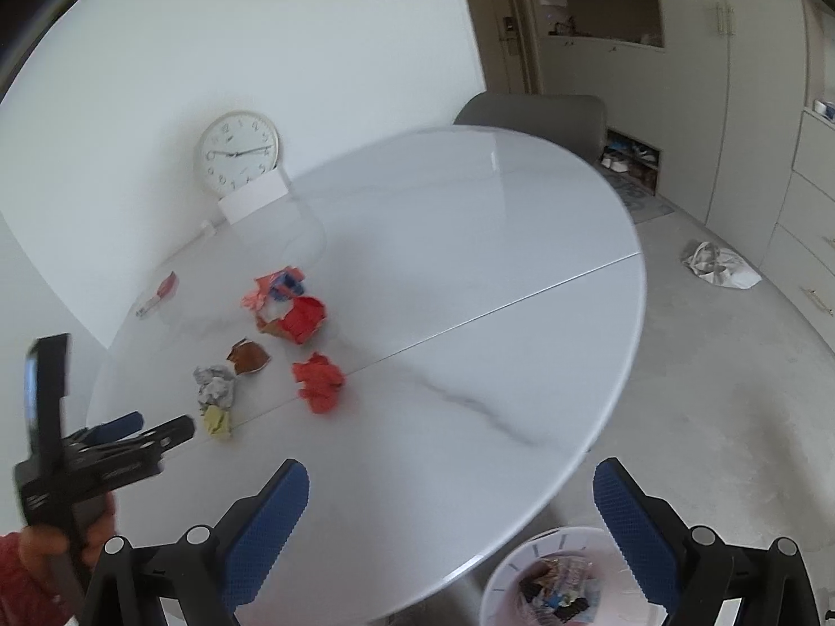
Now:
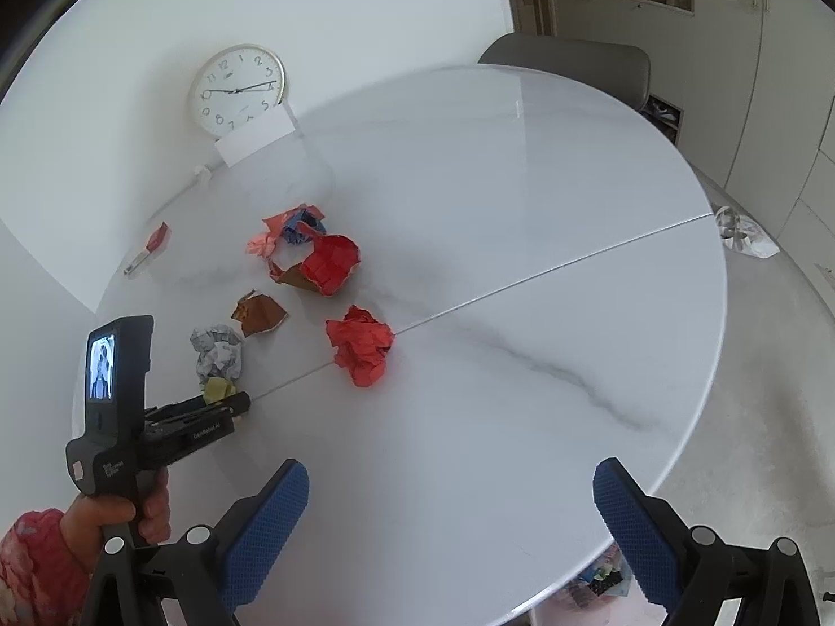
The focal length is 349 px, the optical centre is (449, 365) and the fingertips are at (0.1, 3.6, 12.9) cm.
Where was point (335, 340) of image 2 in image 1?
[298, 378]
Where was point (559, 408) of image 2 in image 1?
[465, 430]
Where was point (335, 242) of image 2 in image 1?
[308, 301]
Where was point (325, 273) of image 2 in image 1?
[300, 326]
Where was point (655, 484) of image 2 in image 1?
[546, 494]
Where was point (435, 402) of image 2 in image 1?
[371, 426]
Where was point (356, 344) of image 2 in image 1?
[313, 381]
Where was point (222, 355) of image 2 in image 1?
[217, 388]
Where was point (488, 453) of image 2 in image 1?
[407, 466]
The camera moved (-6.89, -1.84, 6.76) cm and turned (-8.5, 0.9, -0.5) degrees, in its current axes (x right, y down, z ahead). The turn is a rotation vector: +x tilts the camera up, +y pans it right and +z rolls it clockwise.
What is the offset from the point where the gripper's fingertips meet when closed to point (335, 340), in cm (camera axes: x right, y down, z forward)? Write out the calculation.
In image 1: (298, 378)
Lens distortion: too large to triangulate
Depth ≈ 25.2 cm
Right of the camera ≈ -8.6 cm
Down from the camera ≈ -1.8 cm
Offset = (right, down, depth) - fingertips = (-8.6, -1.8, 25.2) - (0.1, 3.6, 12.9) = (-8.7, -5.4, 12.3) cm
Is that point where the fingertips would close? no
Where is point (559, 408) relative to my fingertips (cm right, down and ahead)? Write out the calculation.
In image 1: (465, 430)
Lens distortion: small
With the camera's turn undone = (465, 430) rotated by (8.5, -0.9, 0.5) degrees = (459, 378)
Shift in x = 459 - 559 = -100 px
Pixels from centre = 459 - 449 = 10 px
Depth = (focal length × move right - pixels from centre × move ahead) / shift = (349 × (-6.89) - 10 × 6.76) / (-100) = (-2404.61 - 67.6) / (-100) = -2472.21 / (-100) = 24.7 cm
Right of the camera ≈ 8.1 cm
Down from the camera ≈ 3.2 cm
Offset = (right, down, depth) - fingertips = (8.1, 3.2, 24.7) - (0.1, 3.6, 12.9) = (8.0, -0.4, 11.8) cm
Is that point where the fingertips would close? no
